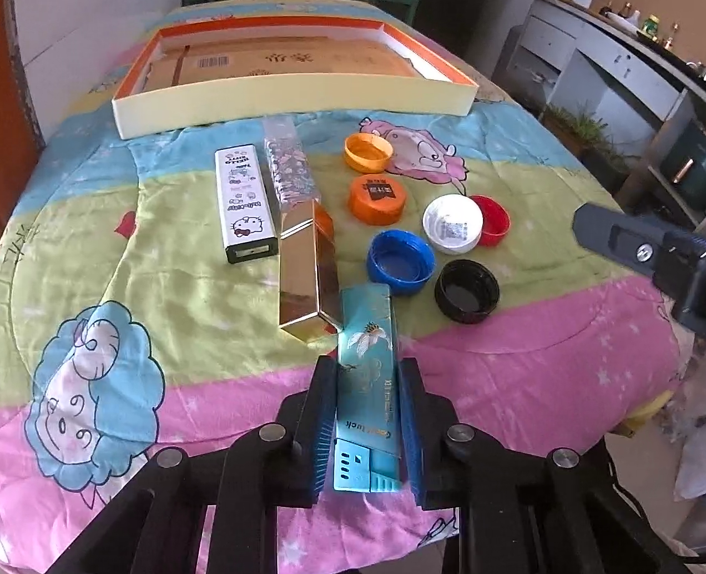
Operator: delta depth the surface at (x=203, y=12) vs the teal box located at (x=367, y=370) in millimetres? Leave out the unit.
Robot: 348
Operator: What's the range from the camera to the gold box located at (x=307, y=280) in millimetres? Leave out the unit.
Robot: 131
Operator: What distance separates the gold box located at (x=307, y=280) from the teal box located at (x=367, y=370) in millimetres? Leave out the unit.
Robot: 41
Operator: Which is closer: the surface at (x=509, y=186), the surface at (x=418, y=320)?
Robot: surface at (x=418, y=320)
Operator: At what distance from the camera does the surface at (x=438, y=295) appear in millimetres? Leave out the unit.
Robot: 152
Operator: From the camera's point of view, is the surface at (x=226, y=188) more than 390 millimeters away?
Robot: no
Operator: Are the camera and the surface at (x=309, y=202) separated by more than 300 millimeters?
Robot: no
